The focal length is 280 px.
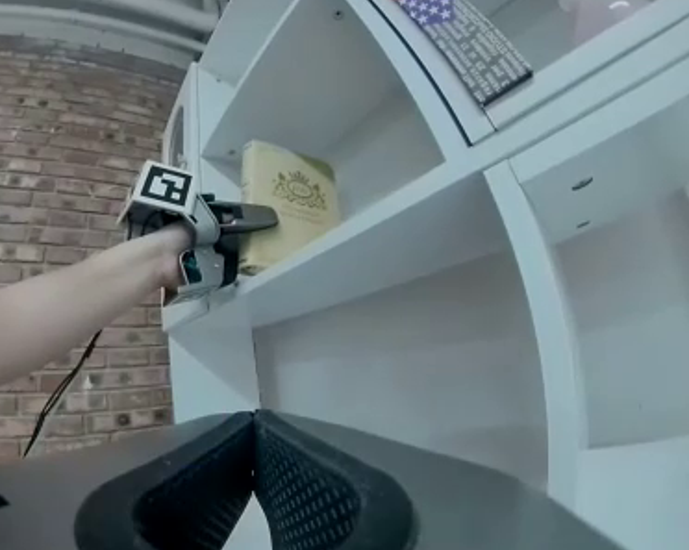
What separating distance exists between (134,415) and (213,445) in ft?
2.502

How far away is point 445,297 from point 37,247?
0.967 m

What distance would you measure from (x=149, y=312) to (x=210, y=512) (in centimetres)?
78.1

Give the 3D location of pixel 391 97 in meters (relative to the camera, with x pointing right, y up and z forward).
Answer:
(0.098, 0.309, 0.463)

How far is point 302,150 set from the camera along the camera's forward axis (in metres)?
0.554

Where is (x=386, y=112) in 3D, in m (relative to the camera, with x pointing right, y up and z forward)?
(0.086, 0.284, 0.472)

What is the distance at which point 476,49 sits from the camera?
0.140 meters

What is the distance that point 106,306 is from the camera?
0.206 metres

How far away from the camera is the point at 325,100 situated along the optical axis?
44.2cm

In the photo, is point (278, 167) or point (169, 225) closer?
point (169, 225)

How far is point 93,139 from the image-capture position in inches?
25.00

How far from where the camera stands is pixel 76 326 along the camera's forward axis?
0.590 feet

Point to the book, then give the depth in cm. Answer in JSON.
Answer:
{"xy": [291, 195], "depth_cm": 41.3}

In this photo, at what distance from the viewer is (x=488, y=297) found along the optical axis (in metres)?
0.420

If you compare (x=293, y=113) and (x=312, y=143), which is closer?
(x=293, y=113)

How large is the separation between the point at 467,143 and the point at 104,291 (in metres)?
0.318

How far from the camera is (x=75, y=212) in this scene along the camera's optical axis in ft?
1.816

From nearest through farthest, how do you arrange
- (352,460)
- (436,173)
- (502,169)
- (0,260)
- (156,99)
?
(352,460) → (502,169) → (436,173) → (0,260) → (156,99)
